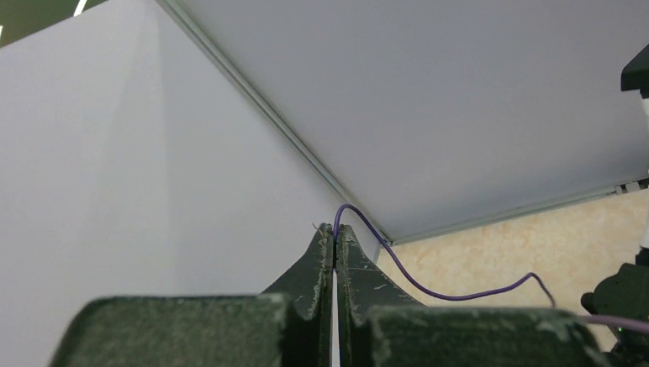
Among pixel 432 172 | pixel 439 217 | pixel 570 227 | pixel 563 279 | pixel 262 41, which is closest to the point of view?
pixel 563 279

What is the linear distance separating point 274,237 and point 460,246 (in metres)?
0.474

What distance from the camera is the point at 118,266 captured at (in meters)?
0.643

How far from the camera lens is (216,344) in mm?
33

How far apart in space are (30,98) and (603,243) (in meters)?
1.074

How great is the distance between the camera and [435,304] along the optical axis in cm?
84.7

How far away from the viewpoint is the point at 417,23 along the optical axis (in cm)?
71.4

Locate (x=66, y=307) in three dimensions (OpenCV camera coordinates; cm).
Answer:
(-40.6, 19.6, 57.7)

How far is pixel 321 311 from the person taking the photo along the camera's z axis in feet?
0.219

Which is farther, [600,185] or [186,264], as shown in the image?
[600,185]

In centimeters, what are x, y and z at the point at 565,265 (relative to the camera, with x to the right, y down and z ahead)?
(48.0, 16.4, 70.1)

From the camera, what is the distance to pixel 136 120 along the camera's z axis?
742 mm

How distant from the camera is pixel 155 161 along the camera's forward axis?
745 mm

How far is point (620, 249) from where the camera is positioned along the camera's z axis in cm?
65.3

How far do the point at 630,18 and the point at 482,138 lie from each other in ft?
1.091

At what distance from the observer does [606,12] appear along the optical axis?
0.593m

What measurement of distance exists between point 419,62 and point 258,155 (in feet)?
1.470

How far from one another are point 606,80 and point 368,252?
0.740 m

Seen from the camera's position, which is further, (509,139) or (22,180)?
(509,139)

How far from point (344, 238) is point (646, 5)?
746 mm

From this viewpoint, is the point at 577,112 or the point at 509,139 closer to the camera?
the point at 577,112

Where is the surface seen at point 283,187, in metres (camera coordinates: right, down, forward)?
(-0.107, 0.011, 0.966)

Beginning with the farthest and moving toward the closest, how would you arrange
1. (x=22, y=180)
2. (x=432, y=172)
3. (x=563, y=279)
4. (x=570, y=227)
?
(x=432, y=172), (x=570, y=227), (x=563, y=279), (x=22, y=180)
